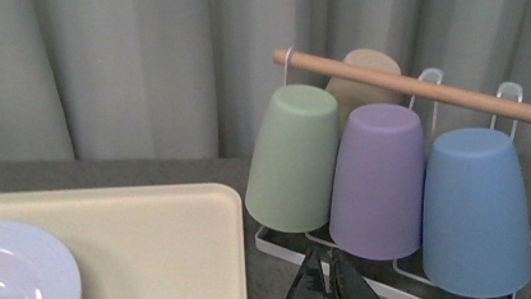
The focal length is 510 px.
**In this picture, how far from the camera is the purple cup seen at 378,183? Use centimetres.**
About 36.6 cm from the camera.

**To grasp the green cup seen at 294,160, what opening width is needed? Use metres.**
Probably around 0.068 m.

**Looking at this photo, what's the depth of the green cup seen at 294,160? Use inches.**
15.4 in.

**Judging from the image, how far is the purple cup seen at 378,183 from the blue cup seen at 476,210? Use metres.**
About 0.068 m apart.

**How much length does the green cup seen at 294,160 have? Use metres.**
I'd put the green cup seen at 294,160 at 0.123 m.

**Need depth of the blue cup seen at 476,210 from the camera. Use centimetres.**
33.7 cm or so.

